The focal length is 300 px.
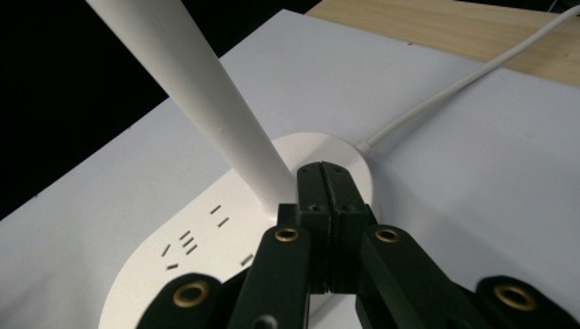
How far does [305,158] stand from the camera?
186mm

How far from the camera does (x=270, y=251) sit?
0.063 meters

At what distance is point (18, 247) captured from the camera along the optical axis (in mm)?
299

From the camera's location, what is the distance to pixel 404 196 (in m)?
0.180

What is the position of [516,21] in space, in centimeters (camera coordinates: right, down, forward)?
(20.2, -12.7, 26.3)

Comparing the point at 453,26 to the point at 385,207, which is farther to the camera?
the point at 453,26

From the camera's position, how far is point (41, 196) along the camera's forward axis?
0.343m

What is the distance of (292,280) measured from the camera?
0.180ft

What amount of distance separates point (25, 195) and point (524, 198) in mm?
515

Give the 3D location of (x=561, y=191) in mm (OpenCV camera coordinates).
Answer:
(138, 14, 150)

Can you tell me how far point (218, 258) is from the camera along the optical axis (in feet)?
0.544

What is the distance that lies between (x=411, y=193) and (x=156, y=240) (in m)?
0.163

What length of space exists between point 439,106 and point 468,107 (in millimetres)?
18

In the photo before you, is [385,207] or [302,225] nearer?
[302,225]

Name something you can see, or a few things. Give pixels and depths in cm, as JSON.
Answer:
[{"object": "lamp stem", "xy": [205, 96], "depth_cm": 10.5}]

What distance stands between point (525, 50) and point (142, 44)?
0.837 ft

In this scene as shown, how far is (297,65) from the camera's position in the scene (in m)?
0.311
